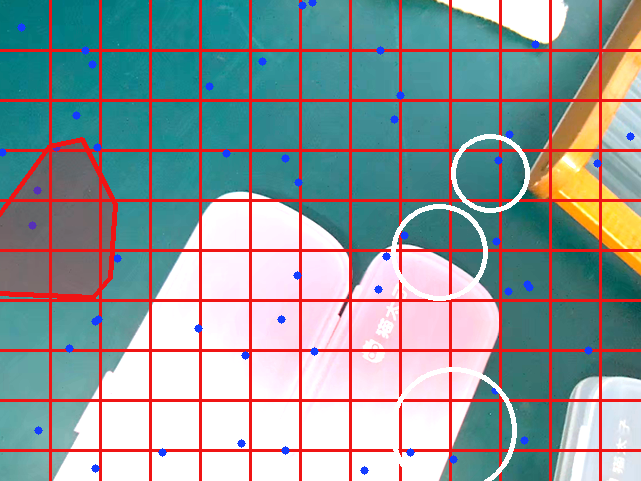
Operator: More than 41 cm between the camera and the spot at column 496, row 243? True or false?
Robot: false
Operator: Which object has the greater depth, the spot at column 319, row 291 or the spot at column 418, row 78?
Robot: the spot at column 418, row 78
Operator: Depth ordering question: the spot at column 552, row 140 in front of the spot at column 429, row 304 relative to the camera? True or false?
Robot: false
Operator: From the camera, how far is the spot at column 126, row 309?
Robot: 18.8 cm
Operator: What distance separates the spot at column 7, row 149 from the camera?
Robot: 20.3 cm
